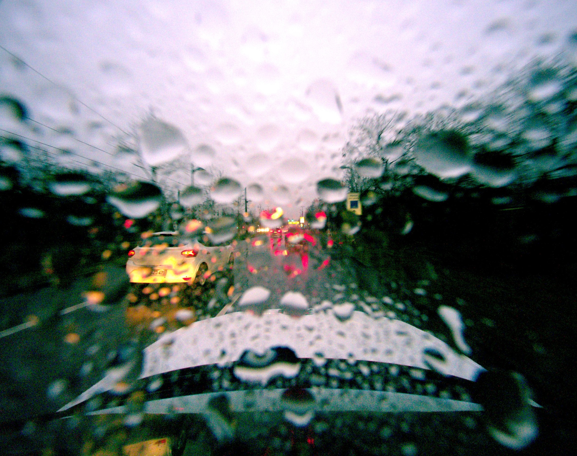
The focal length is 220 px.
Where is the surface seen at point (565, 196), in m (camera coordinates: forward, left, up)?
(7.68, -9.70, 1.06)

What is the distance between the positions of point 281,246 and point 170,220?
11586 millimetres

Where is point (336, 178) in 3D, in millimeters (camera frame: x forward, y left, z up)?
(16638, -3427, 3697)

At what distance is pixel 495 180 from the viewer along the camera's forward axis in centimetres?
1009

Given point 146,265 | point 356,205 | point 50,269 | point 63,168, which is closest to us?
point 146,265

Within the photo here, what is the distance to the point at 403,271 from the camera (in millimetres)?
6507

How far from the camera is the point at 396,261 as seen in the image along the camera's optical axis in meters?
7.96

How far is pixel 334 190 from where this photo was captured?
16796mm

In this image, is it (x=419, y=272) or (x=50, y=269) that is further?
(x=50, y=269)

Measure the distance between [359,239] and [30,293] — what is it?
764 inches

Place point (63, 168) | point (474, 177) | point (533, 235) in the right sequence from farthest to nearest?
point (474, 177) → point (63, 168) → point (533, 235)

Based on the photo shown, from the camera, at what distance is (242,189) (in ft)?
102

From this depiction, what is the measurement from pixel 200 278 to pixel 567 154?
12534 mm

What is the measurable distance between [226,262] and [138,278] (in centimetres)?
319

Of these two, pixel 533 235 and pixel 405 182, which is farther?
pixel 405 182

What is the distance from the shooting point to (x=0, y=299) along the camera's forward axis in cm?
477

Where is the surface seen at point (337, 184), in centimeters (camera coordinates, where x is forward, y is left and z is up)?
(1671, -349, 321)

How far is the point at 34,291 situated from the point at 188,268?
421 cm

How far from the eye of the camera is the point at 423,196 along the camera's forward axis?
16631 millimetres

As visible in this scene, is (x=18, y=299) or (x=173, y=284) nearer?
(x=173, y=284)

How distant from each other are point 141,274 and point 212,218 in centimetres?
1810

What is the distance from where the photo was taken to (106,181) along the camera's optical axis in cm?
2184

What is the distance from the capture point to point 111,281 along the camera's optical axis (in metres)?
4.33
